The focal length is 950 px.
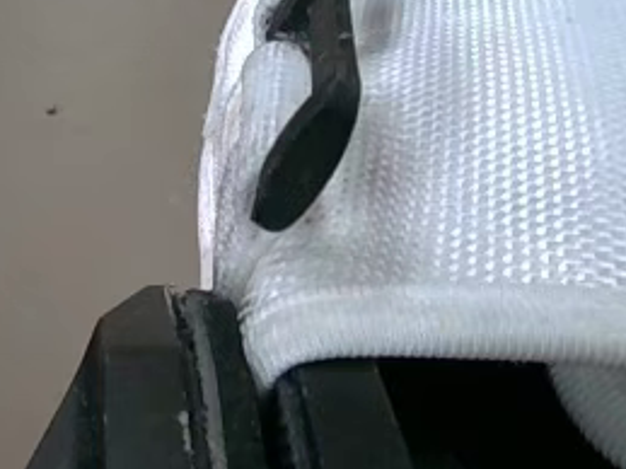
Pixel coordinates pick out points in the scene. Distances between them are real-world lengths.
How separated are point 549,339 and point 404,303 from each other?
0.034 ft

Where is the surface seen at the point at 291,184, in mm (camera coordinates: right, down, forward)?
(-2, -4, 78)

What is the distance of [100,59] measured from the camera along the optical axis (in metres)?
0.180

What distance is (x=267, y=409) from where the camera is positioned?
0.068 m

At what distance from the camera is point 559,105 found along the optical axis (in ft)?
0.302

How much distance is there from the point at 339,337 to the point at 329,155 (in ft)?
0.055

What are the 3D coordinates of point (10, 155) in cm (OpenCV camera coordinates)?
(-5.4, -1.4, 16.2)

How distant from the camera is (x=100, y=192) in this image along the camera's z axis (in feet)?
0.518

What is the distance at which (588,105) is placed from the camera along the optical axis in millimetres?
92

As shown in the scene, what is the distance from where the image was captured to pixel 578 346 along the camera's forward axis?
72mm

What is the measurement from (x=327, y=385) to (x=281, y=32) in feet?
0.148

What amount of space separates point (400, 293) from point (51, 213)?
0.317 feet

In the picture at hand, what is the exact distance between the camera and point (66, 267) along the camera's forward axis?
0.147 m

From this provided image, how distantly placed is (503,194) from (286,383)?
0.025 m

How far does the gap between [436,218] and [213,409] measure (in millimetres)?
24

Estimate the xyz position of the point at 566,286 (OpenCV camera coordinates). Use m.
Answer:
(0.018, 0.004, 0.073)

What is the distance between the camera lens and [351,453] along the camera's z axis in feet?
0.209

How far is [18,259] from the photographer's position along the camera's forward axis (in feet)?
0.485
